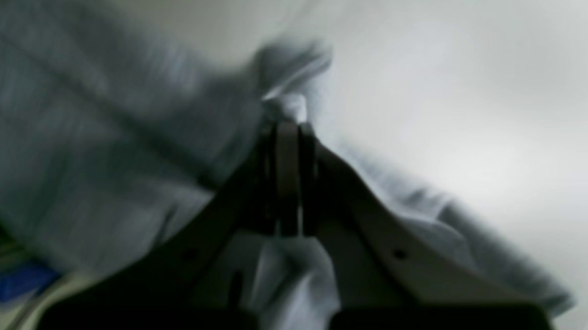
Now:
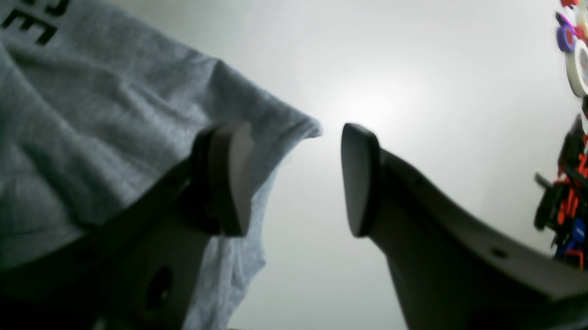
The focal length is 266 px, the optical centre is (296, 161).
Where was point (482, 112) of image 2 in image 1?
out of view
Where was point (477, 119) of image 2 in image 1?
out of view
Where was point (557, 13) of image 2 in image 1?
out of view
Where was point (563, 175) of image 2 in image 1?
out of view
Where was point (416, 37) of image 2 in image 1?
out of view
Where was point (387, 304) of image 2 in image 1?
out of view
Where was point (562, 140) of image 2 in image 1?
out of view
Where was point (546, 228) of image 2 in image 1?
out of view
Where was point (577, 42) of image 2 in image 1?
out of view
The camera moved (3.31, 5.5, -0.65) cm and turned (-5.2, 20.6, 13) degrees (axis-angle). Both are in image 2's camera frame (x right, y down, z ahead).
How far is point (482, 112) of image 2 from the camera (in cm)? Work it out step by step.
Same point in image 1: out of view, so can't triangulate
Depth ≈ 37.8 cm
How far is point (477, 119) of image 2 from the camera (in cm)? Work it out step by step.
Same point in image 1: out of view, so can't triangulate
Depth ≈ 37.3 cm
